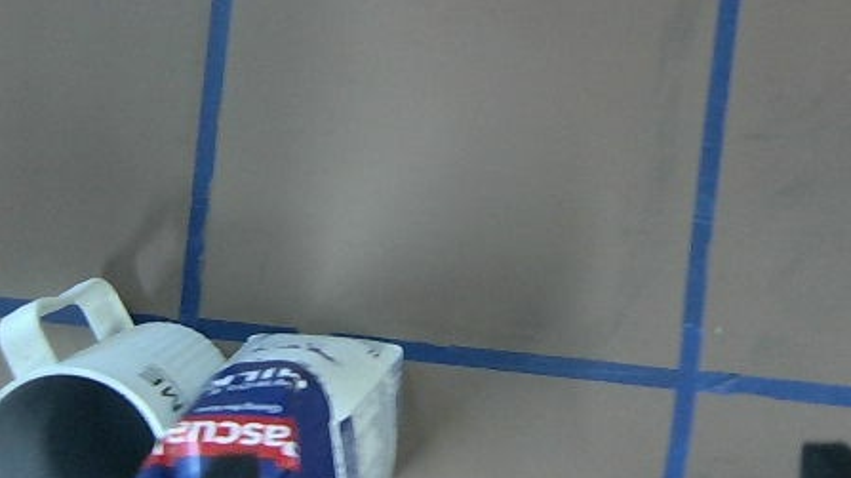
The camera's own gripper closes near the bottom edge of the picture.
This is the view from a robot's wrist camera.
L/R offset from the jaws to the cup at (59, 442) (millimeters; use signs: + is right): -190
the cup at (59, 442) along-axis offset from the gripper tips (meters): 0.224
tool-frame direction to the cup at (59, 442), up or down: down
